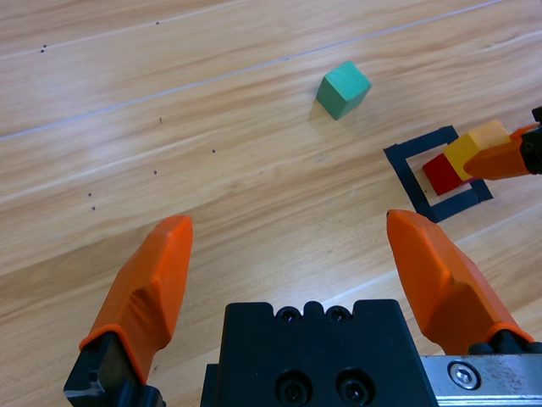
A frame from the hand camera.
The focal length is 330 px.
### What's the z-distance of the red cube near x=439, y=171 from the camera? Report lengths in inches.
roughly 14.5 in

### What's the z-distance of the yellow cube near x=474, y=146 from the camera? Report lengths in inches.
roughly 12.4 in

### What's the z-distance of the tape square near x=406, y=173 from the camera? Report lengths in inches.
roughly 15.4 in

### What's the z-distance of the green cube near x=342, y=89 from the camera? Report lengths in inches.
roughly 14.3 in

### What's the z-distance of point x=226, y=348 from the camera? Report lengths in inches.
roughly 2.8 in

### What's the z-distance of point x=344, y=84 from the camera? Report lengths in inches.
roughly 14.4 in

